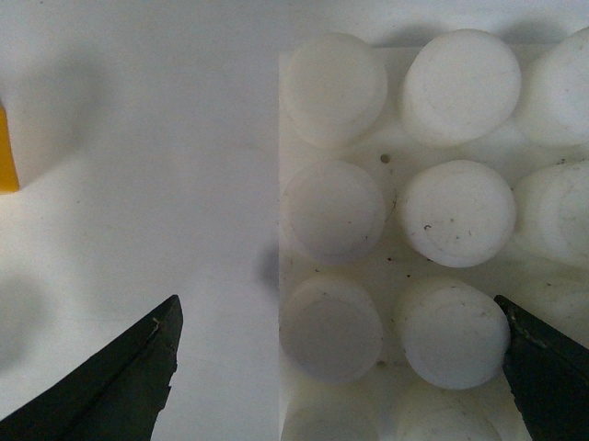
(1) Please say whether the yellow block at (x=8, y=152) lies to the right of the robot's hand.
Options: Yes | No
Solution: No
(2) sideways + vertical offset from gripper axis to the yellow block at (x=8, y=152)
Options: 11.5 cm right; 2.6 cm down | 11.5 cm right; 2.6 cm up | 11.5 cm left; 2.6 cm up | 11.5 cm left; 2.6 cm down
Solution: 11.5 cm left; 2.6 cm up
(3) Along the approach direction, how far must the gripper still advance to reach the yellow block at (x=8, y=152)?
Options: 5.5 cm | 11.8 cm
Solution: 5.5 cm
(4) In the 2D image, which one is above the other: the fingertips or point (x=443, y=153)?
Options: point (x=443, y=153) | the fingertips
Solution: point (x=443, y=153)
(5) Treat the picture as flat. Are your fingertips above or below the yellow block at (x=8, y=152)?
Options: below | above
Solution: below
